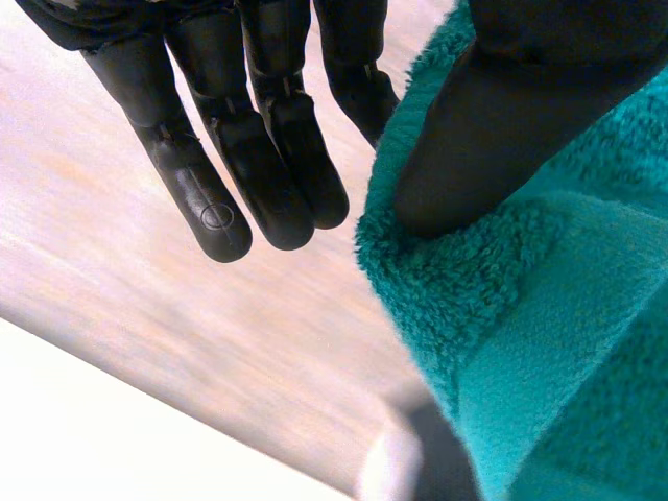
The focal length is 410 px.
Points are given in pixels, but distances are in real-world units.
distance from pixel (269, 415) to pixel (197, 249) is roughly 266 mm
The estimated depth of pixel (333, 277) from the camera is 599 mm.
Going straight from pixel (391, 16) to pixel (303, 374) covers 532 mm.
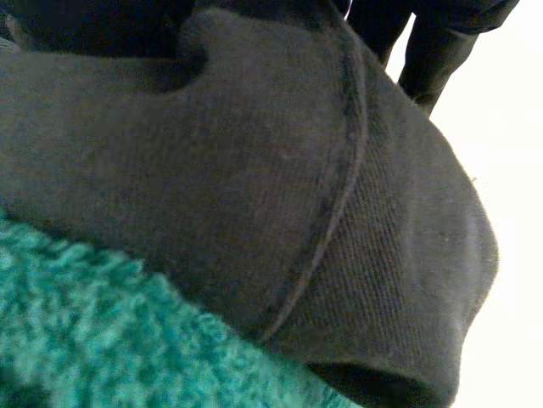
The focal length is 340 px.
distance from pixel (489, 172) to pixel (534, 203) is roughly 72 mm
The estimated depth of pixel (525, 322) from the camera is 441 mm.
Going straight from pixel (525, 322) to pixel (506, 214) covers 145 mm.
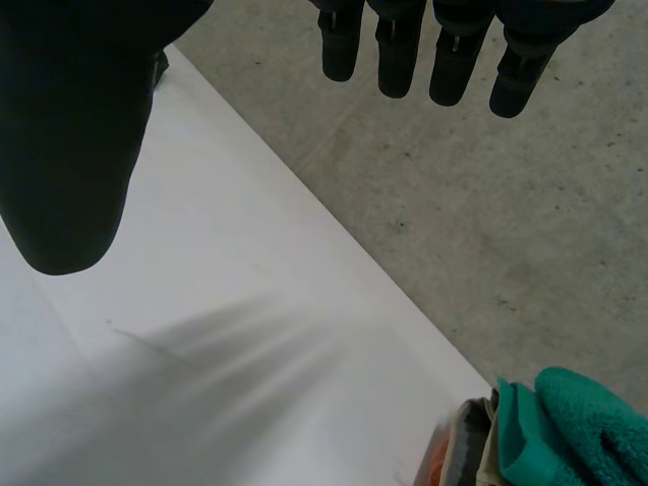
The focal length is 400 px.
distance from pixel (408, 417) to the teal cloth at (580, 425) is roughly 181 mm
The estimated depth of the teal cloth at (580, 425) from the camera is 224 mm.
Going straight from pixel (442, 351) to pixel (385, 355) covers 194 mm.
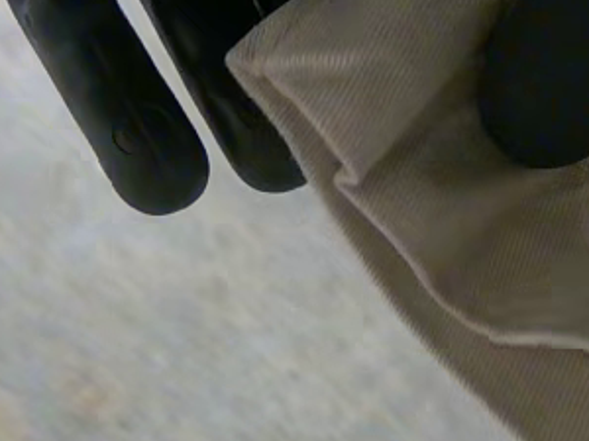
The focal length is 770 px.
distance from pixel (201, 363) to pixel (52, 347) is roughly 104 mm
The estimated depth of pixel (42, 222) from the camera is 576 mm.
Going straight from pixel (114, 426) to pixel (42, 222) covers 155 mm.
